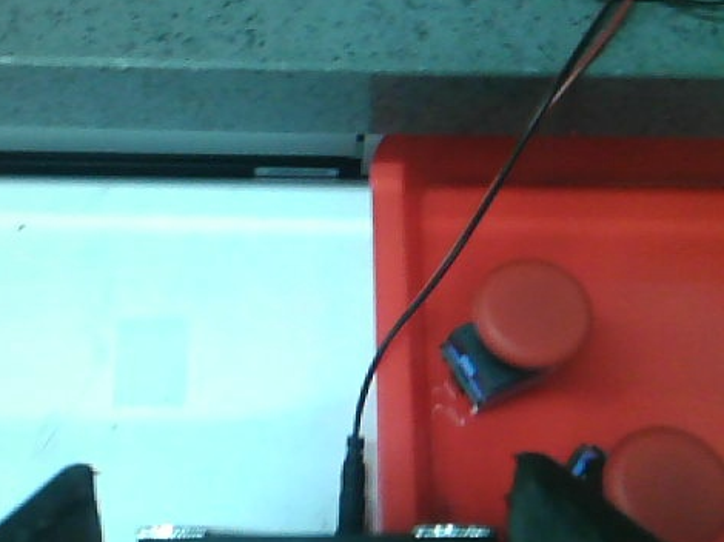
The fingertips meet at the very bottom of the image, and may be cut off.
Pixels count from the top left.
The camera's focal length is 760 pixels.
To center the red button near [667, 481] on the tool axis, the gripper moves 10.4 centimetres to the right and 5.6 centimetres down.
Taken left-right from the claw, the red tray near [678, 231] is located 16.0 centimetres to the right.
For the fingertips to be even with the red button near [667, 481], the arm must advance 9.7 centimetres.
